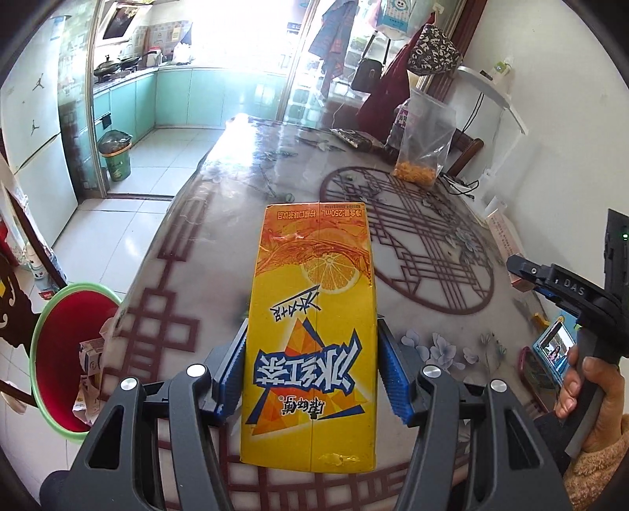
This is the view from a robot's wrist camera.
Ranking the yellow iced-tea carton seen at [315, 314] and the patterned table seen at [244, 204] by distance from the camera, which comes out farther? -> the patterned table
Ranking the spot at pixel [129, 146] and the spot at pixel [137, 375] by distance from the camera, which comes out farther? -> the spot at pixel [129, 146]
Ranking the spot at pixel [266, 247] and the spot at pixel [155, 129] by distance from the camera, which comes out farther? -> the spot at pixel [155, 129]
Ranking the spot at pixel [336, 337] and the spot at pixel [301, 215] by distance from the camera, which comes out farther? -> the spot at pixel [301, 215]
How far do you reckon the yellow iced-tea carton seen at [315, 314] is from the spot at pixel [155, 129], in cm? -> 311.0 cm
